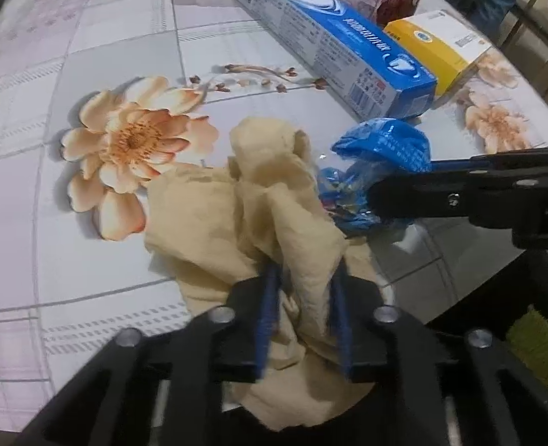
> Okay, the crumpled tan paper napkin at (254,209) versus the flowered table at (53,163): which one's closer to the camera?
The crumpled tan paper napkin is nearer the lens.
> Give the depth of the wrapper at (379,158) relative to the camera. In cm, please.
Roughly 12.0 cm from the viewpoint.
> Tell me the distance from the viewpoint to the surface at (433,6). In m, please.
It's roughly 0.299 m from the lens.
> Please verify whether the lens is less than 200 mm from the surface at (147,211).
yes
